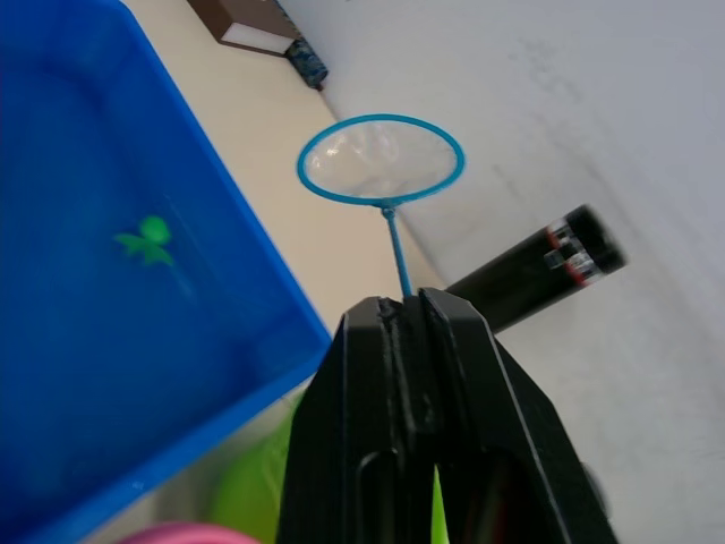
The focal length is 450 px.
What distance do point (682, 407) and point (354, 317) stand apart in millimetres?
608

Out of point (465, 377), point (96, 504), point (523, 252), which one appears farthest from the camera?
point (523, 252)

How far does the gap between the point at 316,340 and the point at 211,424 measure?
8.3 centimetres

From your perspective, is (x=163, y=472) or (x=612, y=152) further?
(x=612, y=152)

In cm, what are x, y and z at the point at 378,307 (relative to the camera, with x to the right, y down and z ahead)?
(0.3, 0.7, 8.2)

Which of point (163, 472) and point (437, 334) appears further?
point (163, 472)

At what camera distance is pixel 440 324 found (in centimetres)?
7.3

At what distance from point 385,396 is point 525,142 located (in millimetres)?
580

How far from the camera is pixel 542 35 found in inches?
21.21

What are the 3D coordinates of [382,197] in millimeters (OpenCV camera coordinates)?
(9, -30, 192)

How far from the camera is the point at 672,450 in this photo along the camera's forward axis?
1.748 ft

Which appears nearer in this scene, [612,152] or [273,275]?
[273,275]

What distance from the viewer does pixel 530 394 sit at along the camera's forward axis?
0.065m

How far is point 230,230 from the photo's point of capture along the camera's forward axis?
26.6 cm

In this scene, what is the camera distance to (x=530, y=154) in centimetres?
57.1

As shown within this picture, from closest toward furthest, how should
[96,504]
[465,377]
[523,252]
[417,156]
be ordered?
[465,377], [96,504], [417,156], [523,252]

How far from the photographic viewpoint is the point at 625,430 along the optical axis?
0.552m

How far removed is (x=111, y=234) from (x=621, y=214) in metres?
0.533

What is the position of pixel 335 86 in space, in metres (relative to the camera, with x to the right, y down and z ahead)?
(-0.038, -0.274, 0.668)

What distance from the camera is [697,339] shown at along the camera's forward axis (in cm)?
50.5

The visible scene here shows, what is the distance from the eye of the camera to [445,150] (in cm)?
20.3

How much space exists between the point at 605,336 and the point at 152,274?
52.0 cm

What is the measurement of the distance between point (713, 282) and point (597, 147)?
0.200 meters
